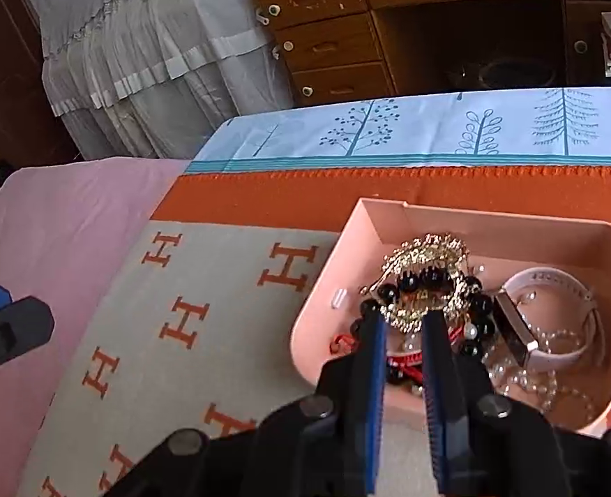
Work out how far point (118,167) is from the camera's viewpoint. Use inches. 38.8 in
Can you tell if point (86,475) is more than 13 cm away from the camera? Yes
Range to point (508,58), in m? 1.141 m
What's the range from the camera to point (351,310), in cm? 28.3 cm
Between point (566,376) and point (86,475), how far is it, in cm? 37.7 cm
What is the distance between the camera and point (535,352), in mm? 188 mm
